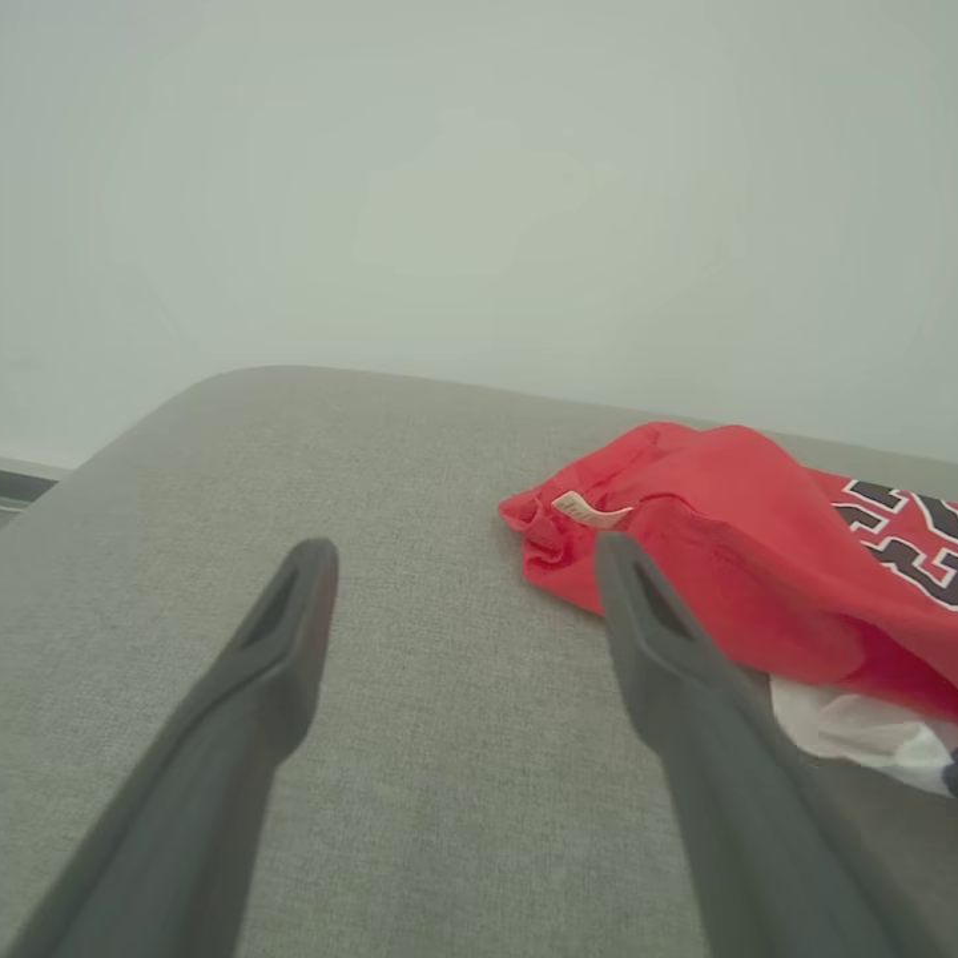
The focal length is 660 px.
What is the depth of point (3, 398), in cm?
85.2
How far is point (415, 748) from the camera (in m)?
0.23
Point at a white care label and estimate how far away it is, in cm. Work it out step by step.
Pixel: (568, 503)
Edges: (553, 500), (618, 519)
Span in pixels = √((618 - 553)² + (519 - 500)²) = 68 px
Actual span ≈ 2.9 cm
Distance = focal length · actual span / span in pixels = 660 · 2.9 / 68 = 28.1 cm
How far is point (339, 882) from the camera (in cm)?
19.7
